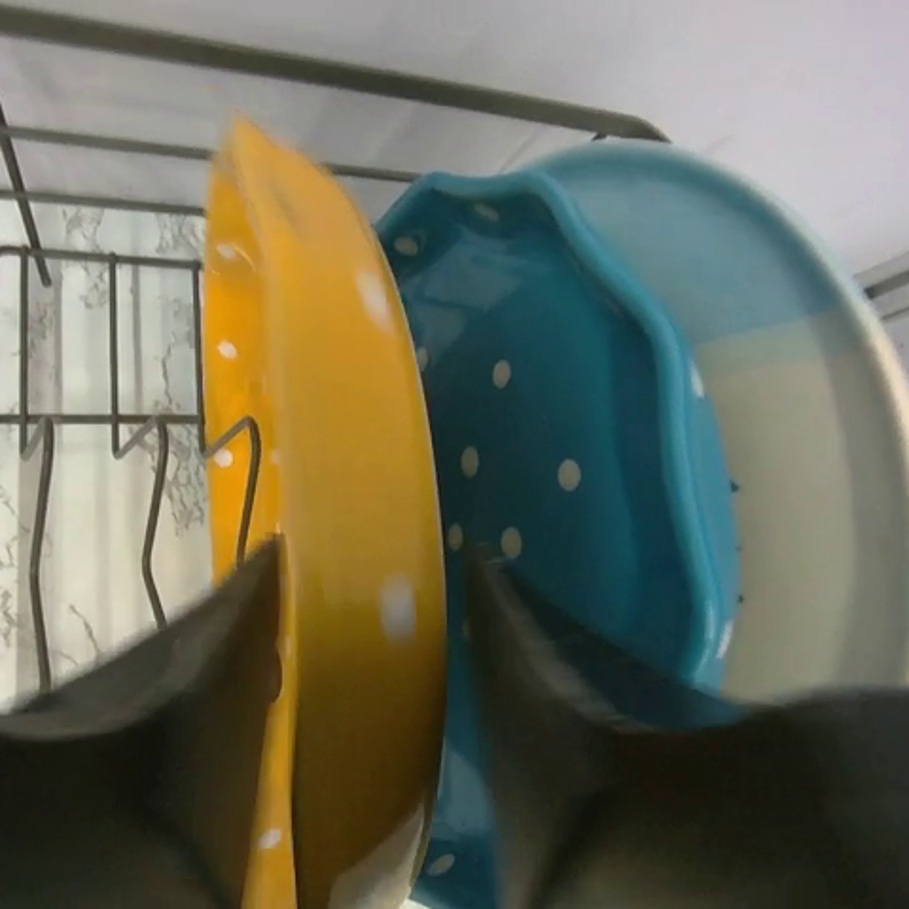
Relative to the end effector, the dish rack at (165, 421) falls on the left.
